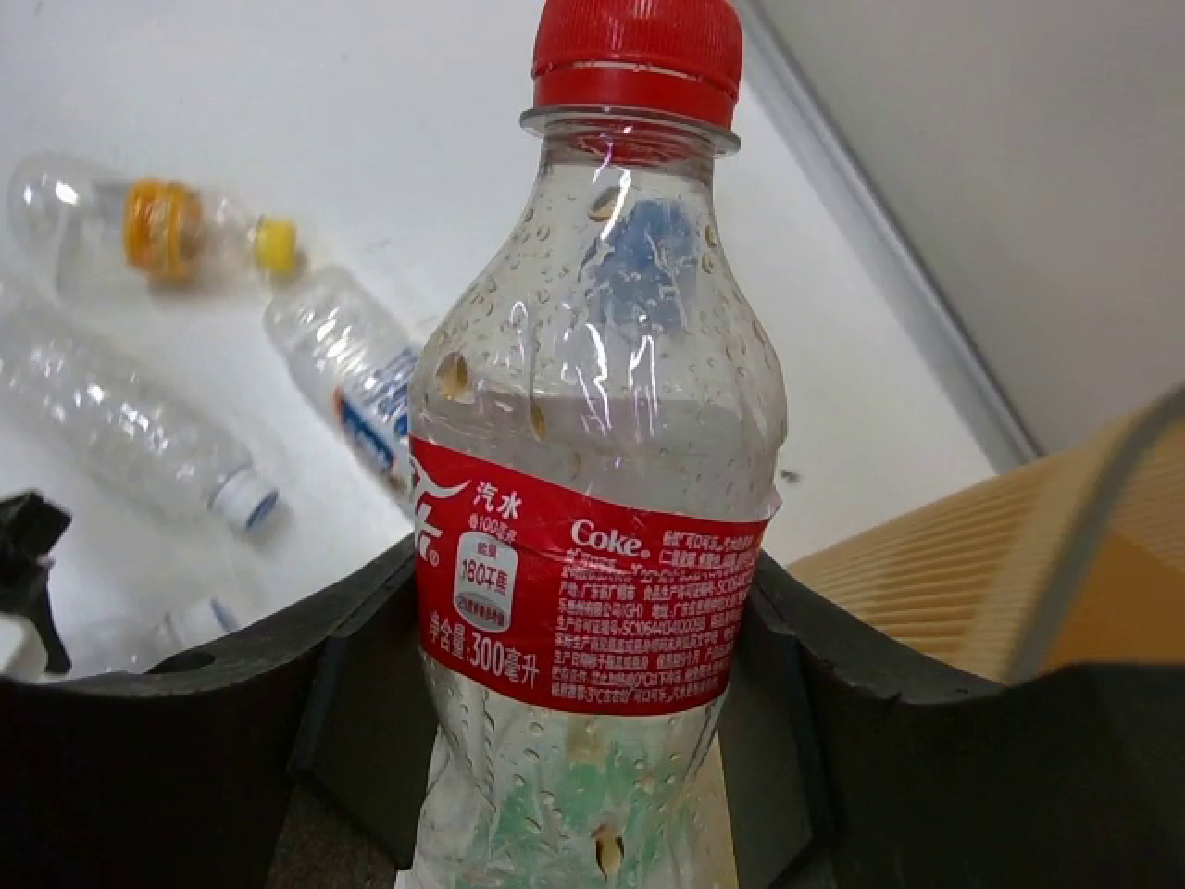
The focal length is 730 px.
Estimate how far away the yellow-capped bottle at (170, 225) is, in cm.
47.3
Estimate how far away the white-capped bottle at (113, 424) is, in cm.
42.1
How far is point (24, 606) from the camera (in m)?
0.214
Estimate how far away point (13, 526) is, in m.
0.251
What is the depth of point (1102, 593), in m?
0.330
